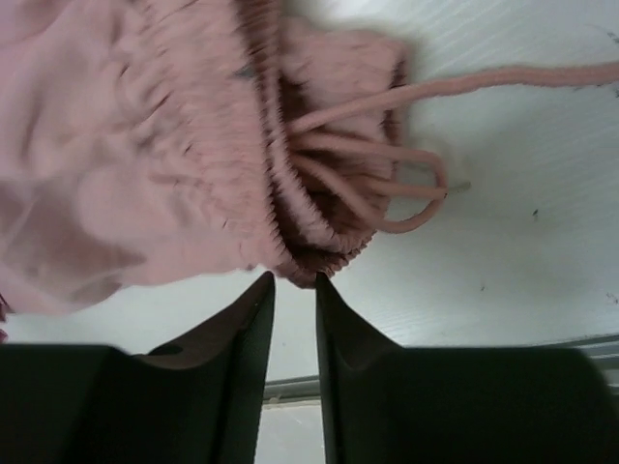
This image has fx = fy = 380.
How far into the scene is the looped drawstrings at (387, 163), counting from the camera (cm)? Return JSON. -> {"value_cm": 14.9}
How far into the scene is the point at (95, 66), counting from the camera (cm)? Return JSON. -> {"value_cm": 13.5}
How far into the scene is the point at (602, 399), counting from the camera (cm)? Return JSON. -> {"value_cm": 3.0}
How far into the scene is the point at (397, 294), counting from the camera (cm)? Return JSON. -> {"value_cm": 21.9}
